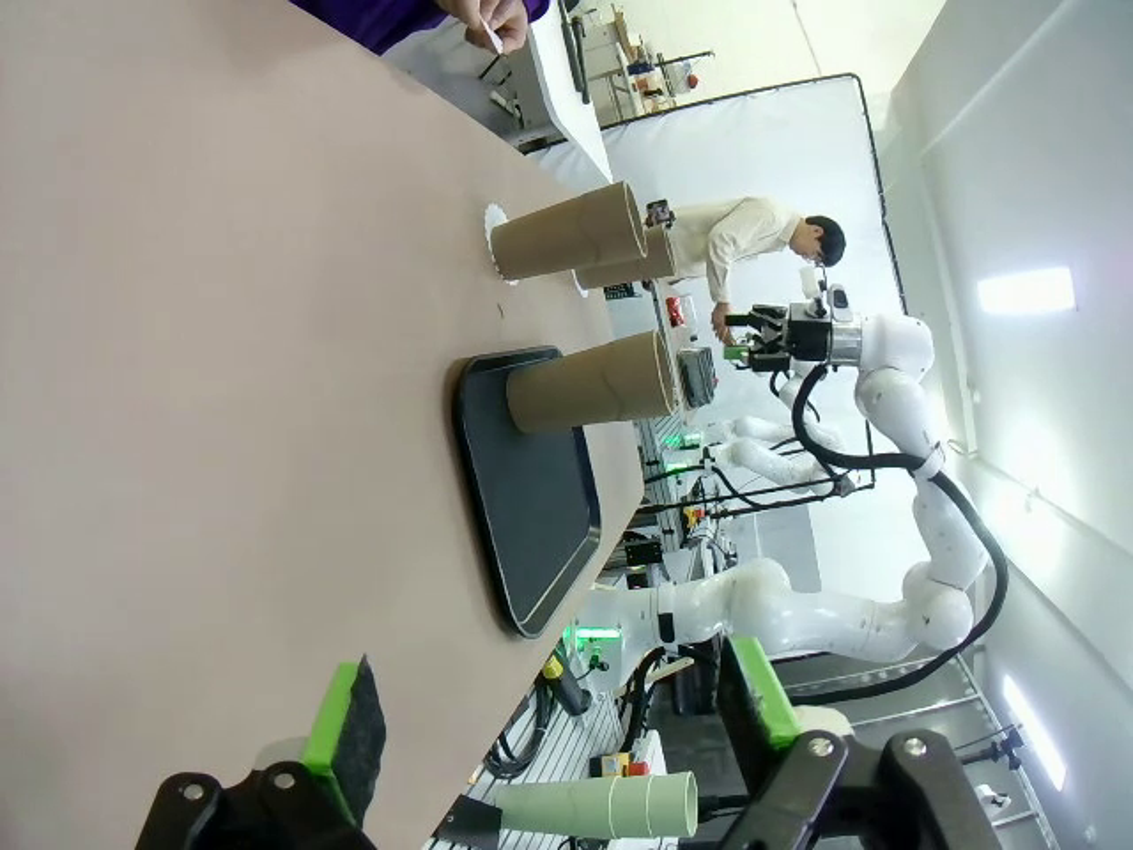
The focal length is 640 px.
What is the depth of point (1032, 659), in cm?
267.5
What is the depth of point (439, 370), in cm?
52.4
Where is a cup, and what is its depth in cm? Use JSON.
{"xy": [595, 229], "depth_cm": 63.5}
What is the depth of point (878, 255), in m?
3.260
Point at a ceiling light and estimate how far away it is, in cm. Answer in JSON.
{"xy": [1045, 291], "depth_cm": 245.1}
